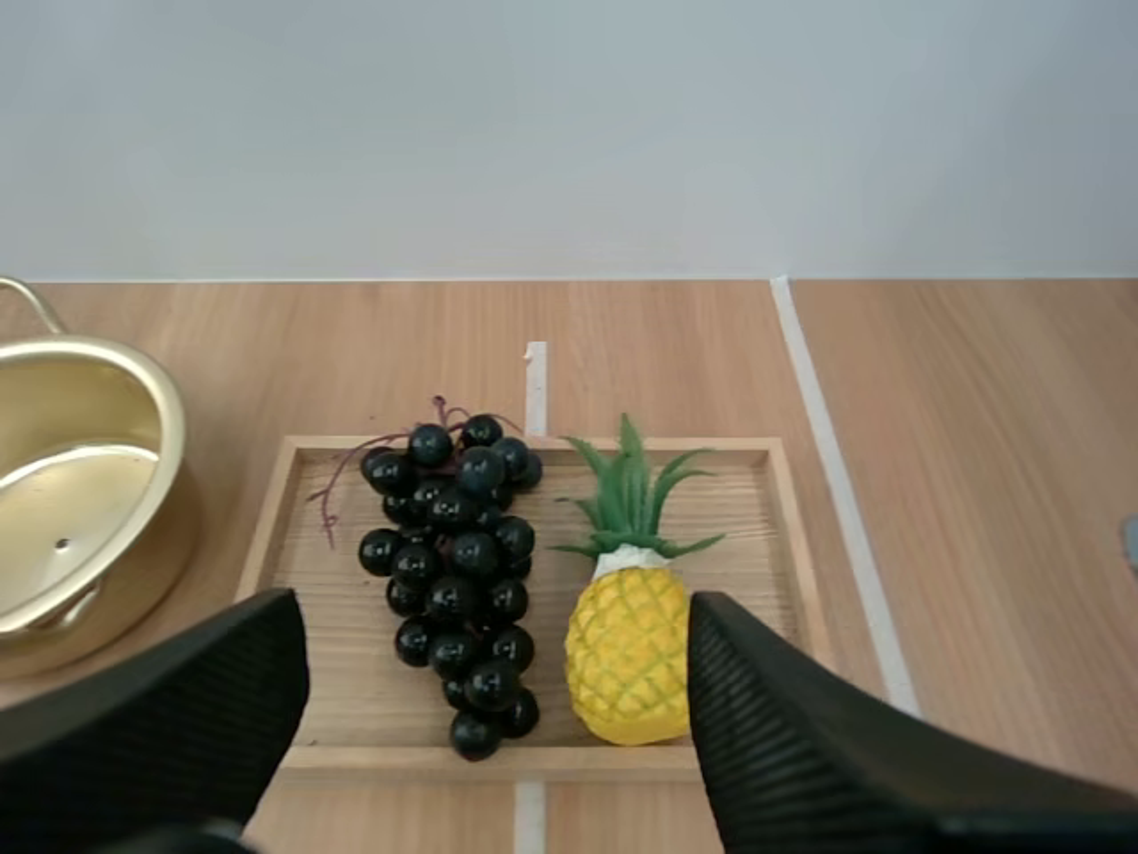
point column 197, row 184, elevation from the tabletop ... 7.6 centimetres
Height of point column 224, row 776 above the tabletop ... 21.5 centimetres
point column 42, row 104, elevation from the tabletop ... 12.5 centimetres
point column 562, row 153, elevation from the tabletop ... 9.4 centimetres
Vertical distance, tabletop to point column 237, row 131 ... 11.0 centimetres
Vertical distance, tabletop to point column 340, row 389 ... 0.0 centimetres
